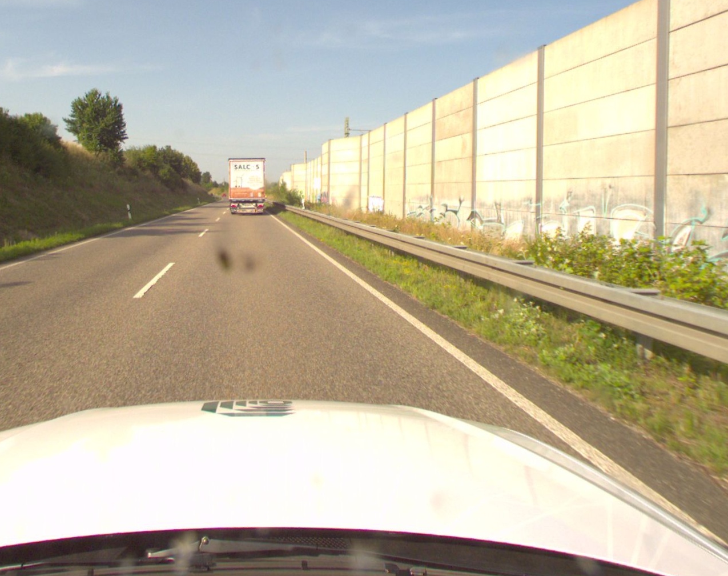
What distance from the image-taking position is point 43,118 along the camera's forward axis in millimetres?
32795

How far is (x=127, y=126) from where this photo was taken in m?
52.3

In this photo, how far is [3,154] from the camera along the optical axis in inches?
1000

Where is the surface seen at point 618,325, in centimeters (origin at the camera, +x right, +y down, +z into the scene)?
(197, 24, 523)

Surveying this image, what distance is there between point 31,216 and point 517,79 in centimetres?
2001

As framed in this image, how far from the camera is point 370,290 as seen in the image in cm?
921

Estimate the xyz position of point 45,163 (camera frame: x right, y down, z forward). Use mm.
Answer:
(-18996, -7054, 29321)

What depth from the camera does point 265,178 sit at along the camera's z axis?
37313 millimetres

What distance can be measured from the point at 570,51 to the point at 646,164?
14.6 ft

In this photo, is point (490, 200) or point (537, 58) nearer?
point (537, 58)

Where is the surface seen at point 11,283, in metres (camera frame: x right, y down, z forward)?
(-6.26, 0.03, 8.89)

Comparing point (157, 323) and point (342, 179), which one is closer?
point (157, 323)

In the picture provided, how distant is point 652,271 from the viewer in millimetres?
8721

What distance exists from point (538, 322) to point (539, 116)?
12.7 meters

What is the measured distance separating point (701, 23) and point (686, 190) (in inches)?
130

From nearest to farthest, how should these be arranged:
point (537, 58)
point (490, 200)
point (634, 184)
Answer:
point (634, 184), point (537, 58), point (490, 200)

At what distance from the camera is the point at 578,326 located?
5947mm

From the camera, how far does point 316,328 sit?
653 centimetres

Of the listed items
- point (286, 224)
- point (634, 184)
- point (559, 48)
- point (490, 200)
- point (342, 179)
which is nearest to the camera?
point (634, 184)

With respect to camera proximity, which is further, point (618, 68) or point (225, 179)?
point (225, 179)

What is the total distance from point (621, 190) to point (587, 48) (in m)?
3.94

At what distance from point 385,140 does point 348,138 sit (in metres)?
14.8

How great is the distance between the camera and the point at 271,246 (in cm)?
1682
